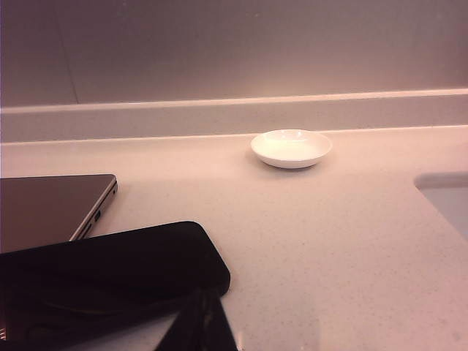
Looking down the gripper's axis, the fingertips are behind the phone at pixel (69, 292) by 0.080 m.
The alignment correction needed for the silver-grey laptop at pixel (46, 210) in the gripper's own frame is 0.172 m to the left and 0.107 m down.
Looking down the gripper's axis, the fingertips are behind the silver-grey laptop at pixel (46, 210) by 0.180 m.
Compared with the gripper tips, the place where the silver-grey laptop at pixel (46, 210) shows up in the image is higher.
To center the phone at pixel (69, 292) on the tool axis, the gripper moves 0.102 m to the left and 0.097 m down.
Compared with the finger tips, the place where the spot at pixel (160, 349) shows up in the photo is lower.
